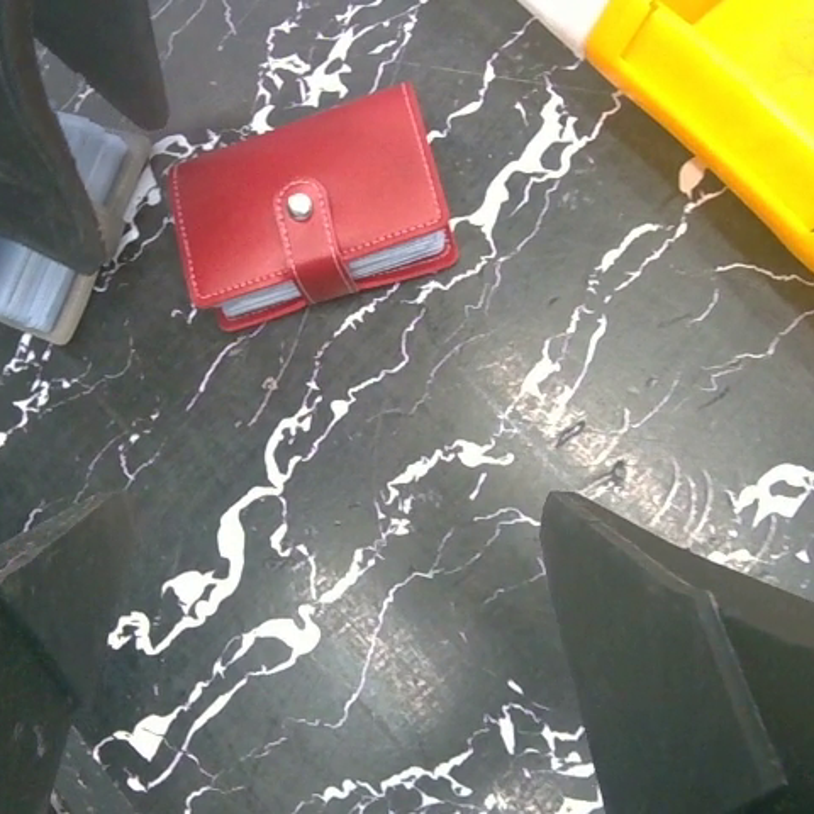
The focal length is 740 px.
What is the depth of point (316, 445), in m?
0.301
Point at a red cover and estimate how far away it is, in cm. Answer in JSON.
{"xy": [350, 156], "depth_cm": 27.8}
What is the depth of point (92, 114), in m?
0.354
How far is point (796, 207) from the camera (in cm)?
23.5
